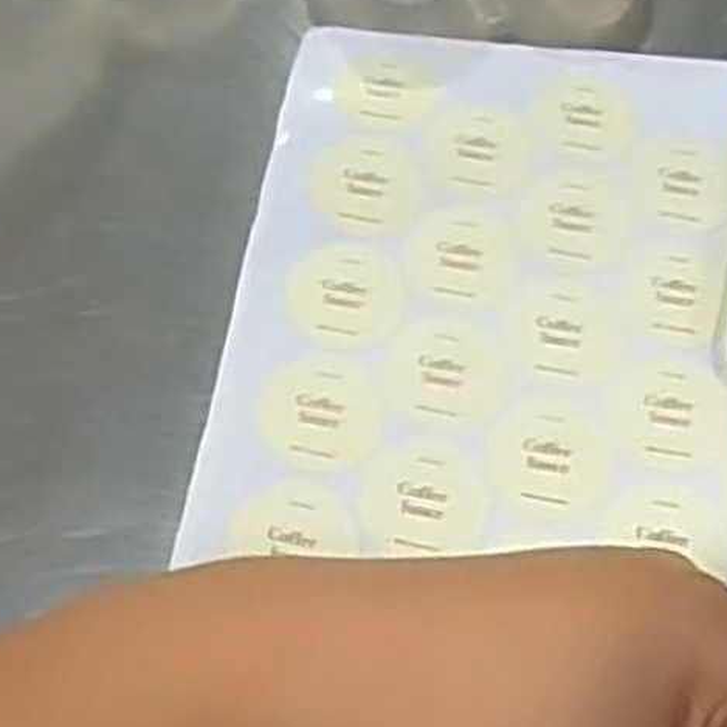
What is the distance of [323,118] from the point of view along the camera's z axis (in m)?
0.322

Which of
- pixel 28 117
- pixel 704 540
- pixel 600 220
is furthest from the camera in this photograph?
pixel 28 117

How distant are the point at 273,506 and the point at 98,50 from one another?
0.179m

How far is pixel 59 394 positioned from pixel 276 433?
14.4 centimetres

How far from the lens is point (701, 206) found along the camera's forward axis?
31.1 centimetres

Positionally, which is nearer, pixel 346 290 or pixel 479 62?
pixel 346 290

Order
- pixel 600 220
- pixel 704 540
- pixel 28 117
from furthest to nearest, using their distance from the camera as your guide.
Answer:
1. pixel 28 117
2. pixel 600 220
3. pixel 704 540

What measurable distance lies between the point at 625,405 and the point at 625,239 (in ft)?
0.145

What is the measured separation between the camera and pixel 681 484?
0.940ft

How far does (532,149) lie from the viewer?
31.8 centimetres

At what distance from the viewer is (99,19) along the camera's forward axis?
37.5cm

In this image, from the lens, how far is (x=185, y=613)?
8.00 inches

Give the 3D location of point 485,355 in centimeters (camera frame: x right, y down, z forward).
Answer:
(3.0, -0.2, 29.9)

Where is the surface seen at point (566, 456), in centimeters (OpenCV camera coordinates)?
(4.7, 2.1, 28.9)

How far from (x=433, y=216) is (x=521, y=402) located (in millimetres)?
54

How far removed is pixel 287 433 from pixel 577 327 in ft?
0.252

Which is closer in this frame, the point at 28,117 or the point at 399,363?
the point at 399,363

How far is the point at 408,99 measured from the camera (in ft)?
1.066

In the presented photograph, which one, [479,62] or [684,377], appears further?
[479,62]

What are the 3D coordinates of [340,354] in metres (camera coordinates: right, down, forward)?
(-0.006, -0.003, 0.297)

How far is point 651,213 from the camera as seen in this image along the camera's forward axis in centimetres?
31.2

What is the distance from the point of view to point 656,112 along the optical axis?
322mm

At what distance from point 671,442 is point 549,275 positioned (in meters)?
0.050
